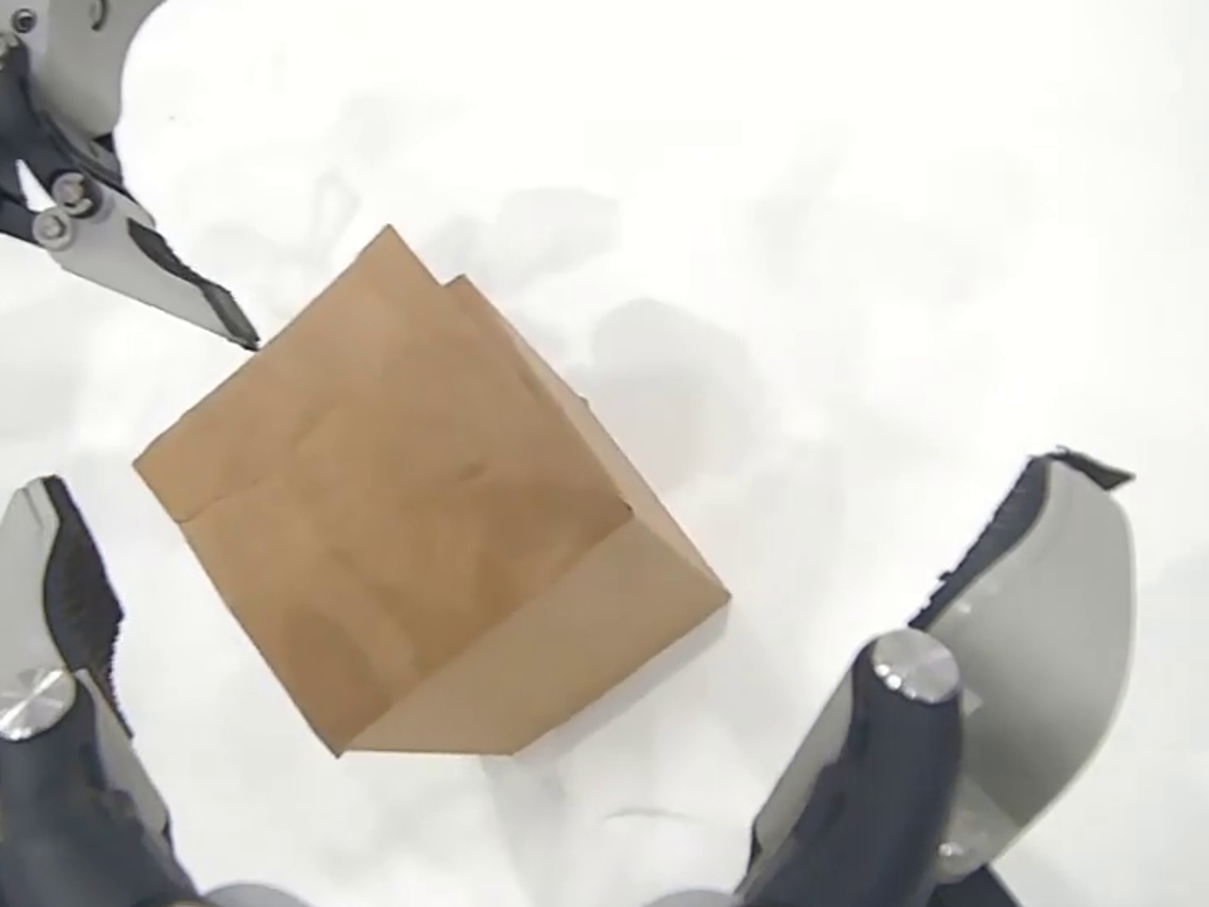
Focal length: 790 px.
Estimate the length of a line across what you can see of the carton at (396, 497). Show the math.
Physical size ≈ 13.0 cm
Edge pixels: (274, 337), (566, 720)
Size in pixels = √((566 - 274)² + (720 - 337)²) = 482 px
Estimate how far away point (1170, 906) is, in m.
0.15
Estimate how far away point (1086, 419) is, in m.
0.19
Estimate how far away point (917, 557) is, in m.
0.20
